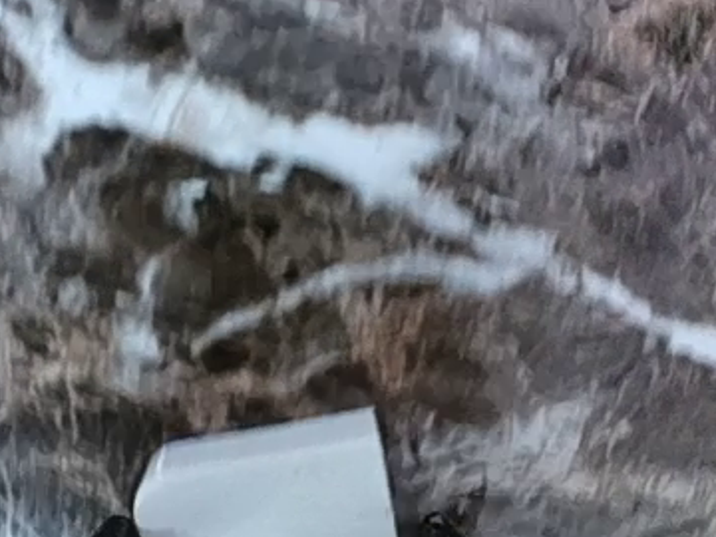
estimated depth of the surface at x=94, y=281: 0.09 meters
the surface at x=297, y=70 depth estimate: 0.09 meters
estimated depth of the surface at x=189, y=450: 0.09 meters
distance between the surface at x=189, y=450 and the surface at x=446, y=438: 0.04 meters
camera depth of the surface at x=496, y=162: 0.09 meters
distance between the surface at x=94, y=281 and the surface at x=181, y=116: 0.03 meters
